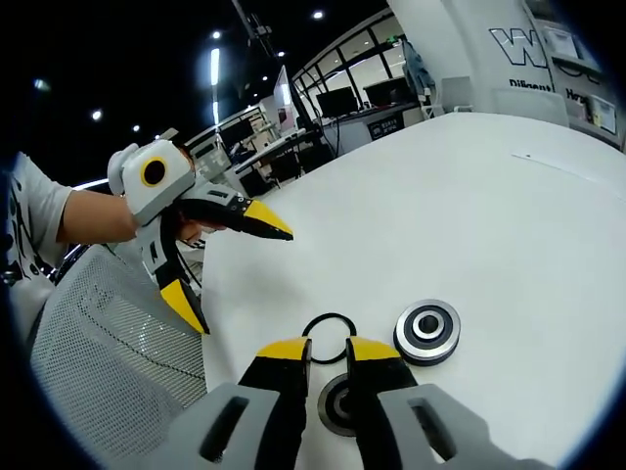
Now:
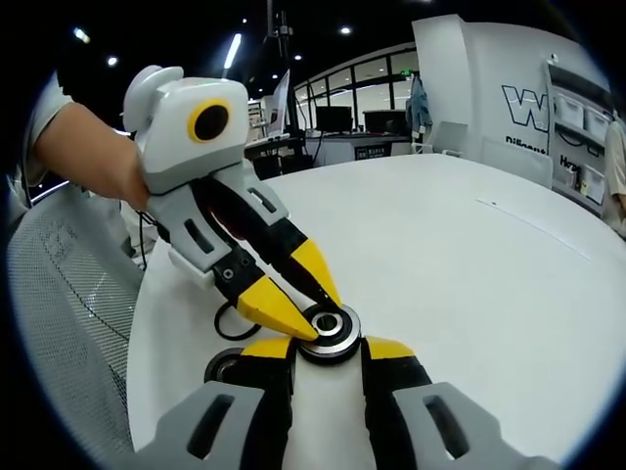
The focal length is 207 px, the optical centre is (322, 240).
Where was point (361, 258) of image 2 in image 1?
[431, 243]
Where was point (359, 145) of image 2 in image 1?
[371, 122]
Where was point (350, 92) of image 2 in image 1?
[344, 72]
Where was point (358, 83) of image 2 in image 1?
[349, 62]
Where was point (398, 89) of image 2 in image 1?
[390, 57]
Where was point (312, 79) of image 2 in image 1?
[302, 71]
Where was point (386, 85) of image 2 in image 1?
[377, 56]
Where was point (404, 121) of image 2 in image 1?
[407, 87]
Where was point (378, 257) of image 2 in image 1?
[446, 238]
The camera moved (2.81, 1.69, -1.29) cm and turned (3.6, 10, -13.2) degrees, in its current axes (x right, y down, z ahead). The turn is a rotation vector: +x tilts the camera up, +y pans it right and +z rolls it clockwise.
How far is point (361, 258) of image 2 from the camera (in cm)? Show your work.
Match in image 1: (431, 243)
Lens distortion: too large to triangulate
Depth ≈ 20.7 cm
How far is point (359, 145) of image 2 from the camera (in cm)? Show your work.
Match in image 1: (371, 122)
Lens distortion: too large to triangulate
Depth ≈ 195.2 cm
